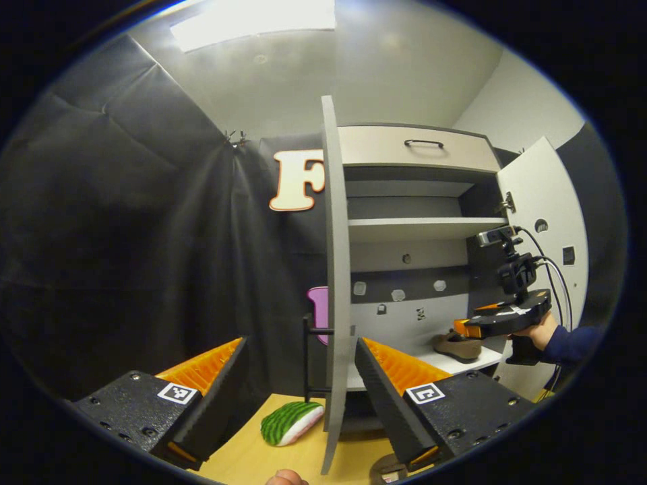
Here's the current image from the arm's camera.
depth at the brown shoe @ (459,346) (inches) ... 18.4
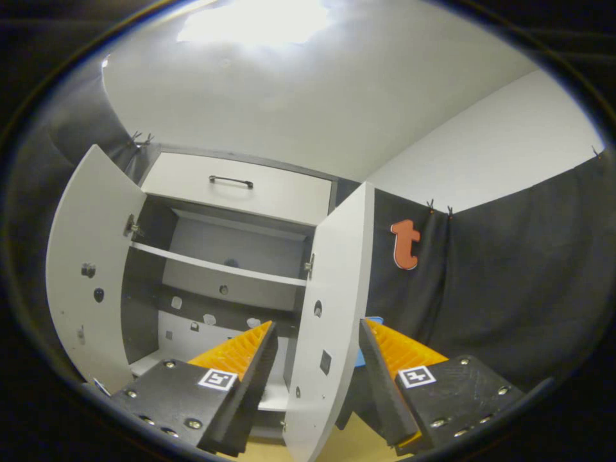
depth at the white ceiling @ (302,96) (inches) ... 59.8
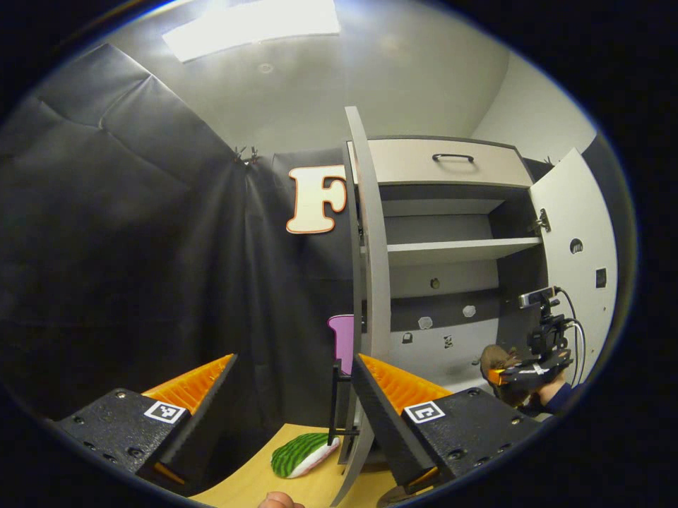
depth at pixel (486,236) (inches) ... 27.7
